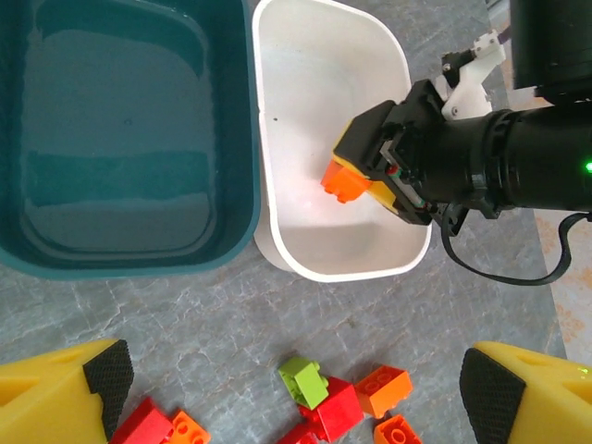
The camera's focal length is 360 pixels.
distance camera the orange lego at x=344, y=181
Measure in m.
~0.323m.
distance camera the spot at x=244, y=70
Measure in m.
~0.276m.
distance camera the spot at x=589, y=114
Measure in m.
~0.171m.
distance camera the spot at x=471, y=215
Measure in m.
~0.464m.
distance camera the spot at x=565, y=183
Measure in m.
~0.177m.
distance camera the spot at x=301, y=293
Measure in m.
~0.332m.
